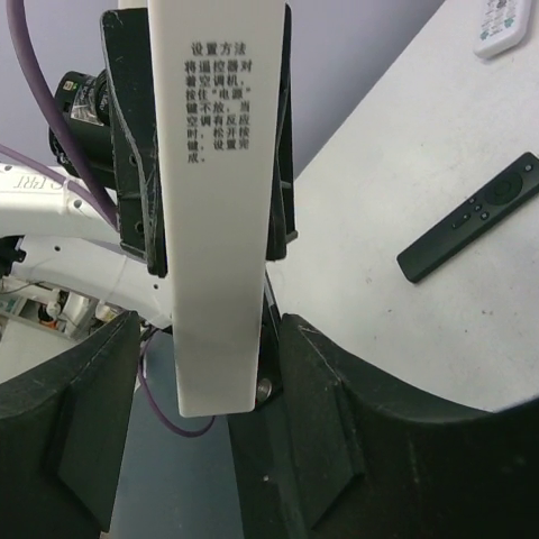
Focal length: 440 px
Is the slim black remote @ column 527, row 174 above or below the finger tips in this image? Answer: The slim black remote @ column 527, row 174 appears above the finger tips in the image.
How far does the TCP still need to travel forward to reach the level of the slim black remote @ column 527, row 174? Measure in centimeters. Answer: Something like 22.2 centimeters.
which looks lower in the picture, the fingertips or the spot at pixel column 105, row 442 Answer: The spot at pixel column 105, row 442 is lower in the picture.
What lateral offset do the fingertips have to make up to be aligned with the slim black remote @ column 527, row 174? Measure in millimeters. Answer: Around 270 millimeters to the right.
